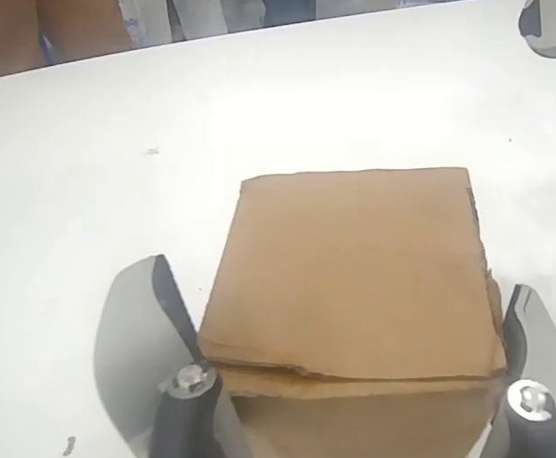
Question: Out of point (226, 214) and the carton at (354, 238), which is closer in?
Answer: carton at (354, 238)

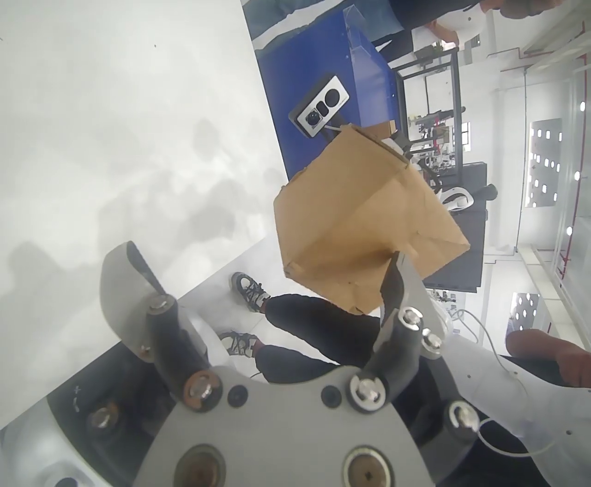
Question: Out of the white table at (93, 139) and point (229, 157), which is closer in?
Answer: white table at (93, 139)

